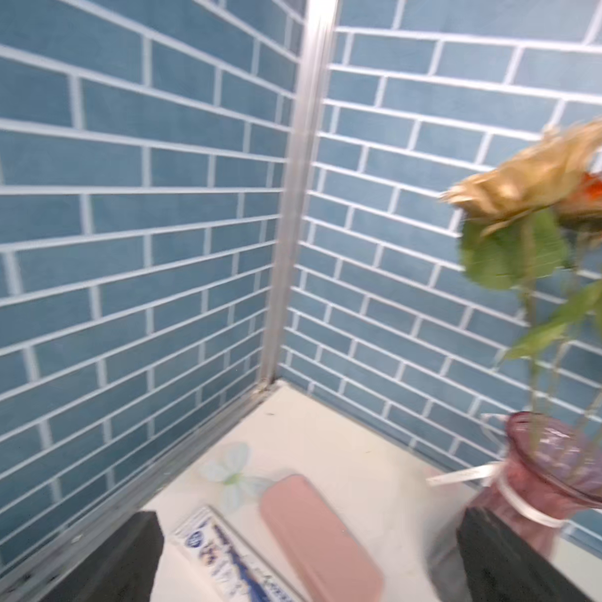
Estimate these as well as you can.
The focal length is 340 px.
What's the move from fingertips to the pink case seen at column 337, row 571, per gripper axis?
right 33 mm, down 323 mm, forward 161 mm
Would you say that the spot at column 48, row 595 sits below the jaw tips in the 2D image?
yes
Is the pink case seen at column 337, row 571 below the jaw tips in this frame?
yes
